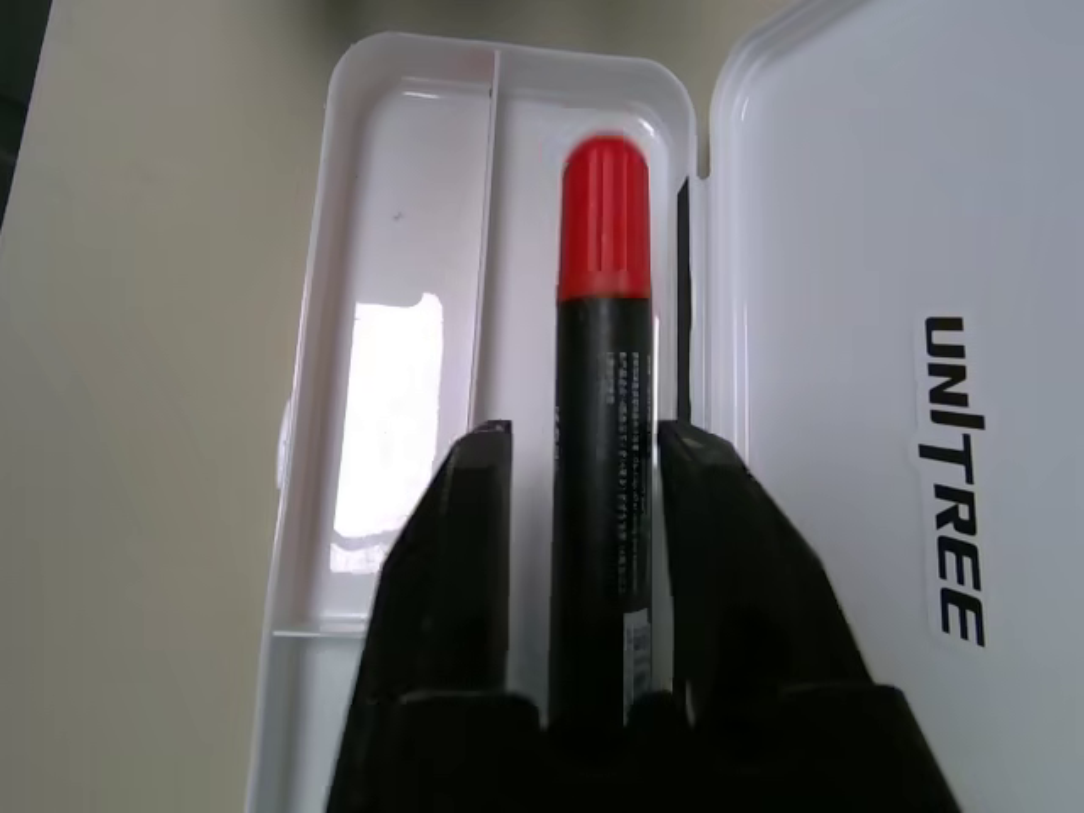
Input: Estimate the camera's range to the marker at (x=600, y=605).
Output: 109 mm
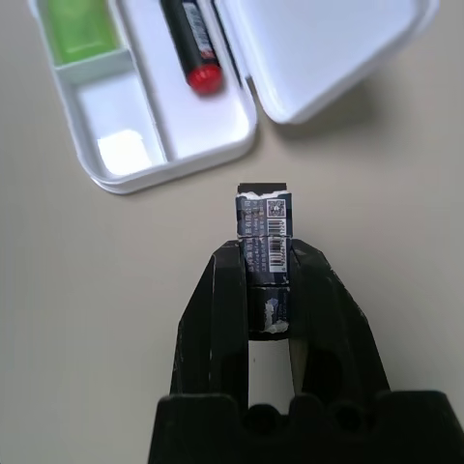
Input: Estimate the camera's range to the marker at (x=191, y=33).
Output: 183 mm
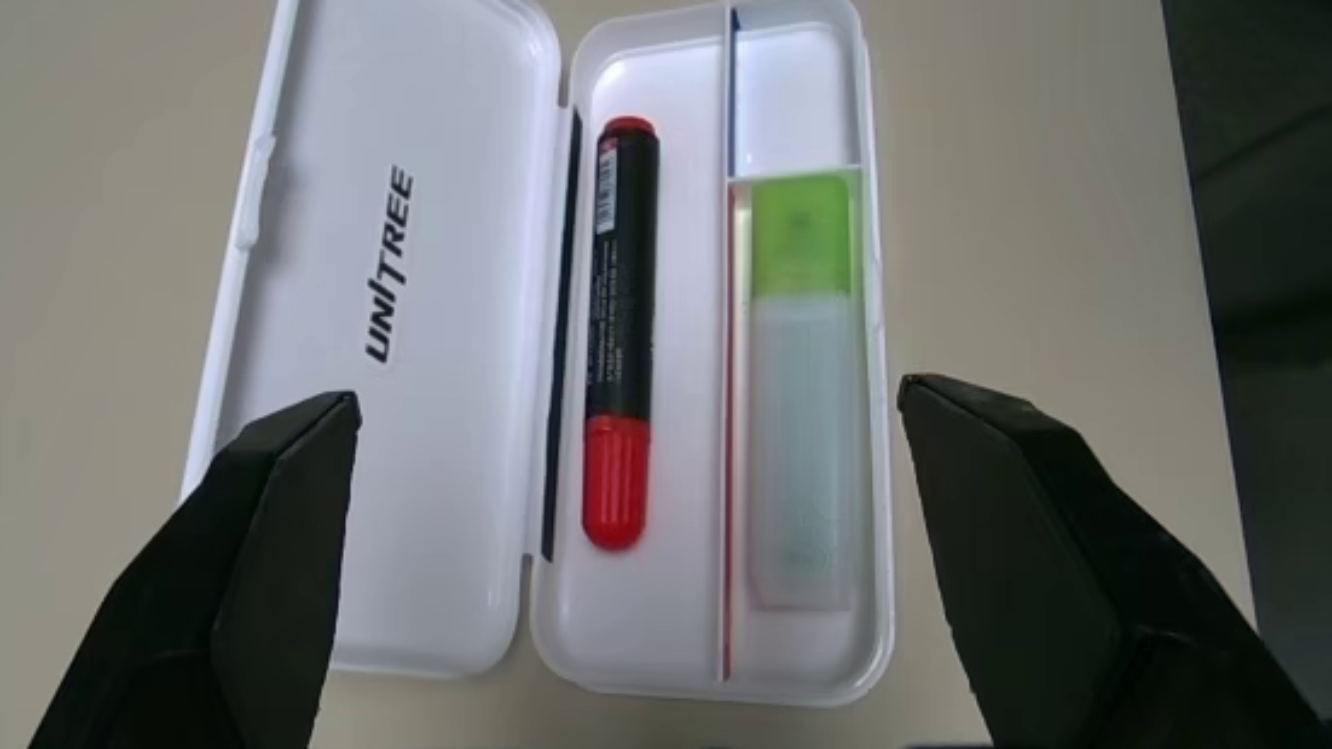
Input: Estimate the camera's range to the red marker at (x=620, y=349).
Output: 253 mm
